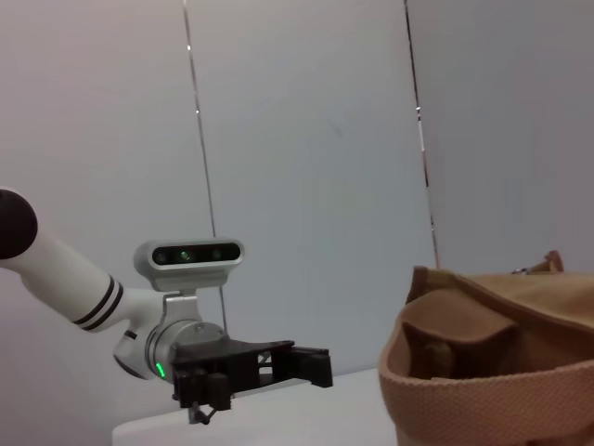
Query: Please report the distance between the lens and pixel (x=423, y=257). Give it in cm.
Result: 105.9 cm
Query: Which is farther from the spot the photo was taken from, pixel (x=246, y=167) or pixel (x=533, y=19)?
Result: pixel (x=246, y=167)
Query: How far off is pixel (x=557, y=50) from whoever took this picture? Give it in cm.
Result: 74.9 cm
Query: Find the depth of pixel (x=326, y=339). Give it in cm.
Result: 99.0 cm
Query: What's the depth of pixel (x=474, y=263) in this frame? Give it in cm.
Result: 97.9 cm
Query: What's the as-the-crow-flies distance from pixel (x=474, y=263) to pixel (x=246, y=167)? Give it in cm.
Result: 42.7 cm
